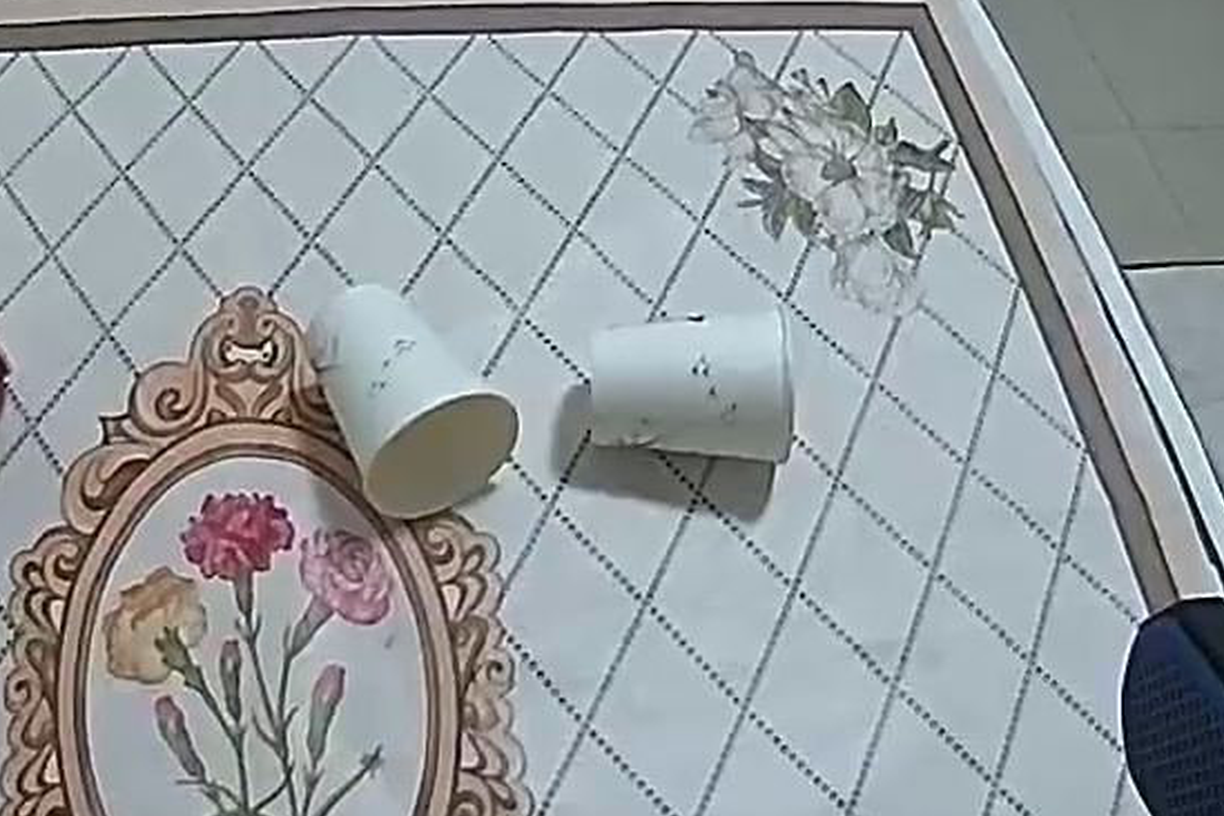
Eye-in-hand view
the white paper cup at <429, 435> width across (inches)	2.4
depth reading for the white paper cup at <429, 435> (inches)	22.3
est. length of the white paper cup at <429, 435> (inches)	4.0
